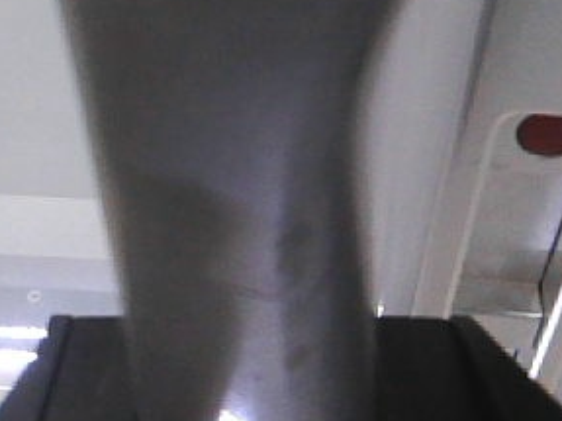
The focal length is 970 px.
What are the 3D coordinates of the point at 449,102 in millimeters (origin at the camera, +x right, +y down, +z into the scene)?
(33, -21, 188)

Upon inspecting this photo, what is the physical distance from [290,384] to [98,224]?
151 mm

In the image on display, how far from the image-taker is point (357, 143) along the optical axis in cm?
6.4

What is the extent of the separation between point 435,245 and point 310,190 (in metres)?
0.153

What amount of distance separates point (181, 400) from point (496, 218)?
0.140 m

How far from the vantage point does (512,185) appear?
0.661 ft

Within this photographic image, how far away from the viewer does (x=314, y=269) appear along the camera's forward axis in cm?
7.1

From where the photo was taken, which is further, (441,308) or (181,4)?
(441,308)

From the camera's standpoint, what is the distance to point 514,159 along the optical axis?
19.6 centimetres

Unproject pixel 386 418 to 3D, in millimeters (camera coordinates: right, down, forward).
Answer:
(9, 18, 87)

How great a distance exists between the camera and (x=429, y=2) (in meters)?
0.173

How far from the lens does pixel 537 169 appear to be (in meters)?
0.197

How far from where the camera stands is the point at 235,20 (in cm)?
5.5

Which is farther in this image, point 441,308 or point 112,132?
point 441,308

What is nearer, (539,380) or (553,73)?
(553,73)

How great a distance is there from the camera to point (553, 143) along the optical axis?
193 mm
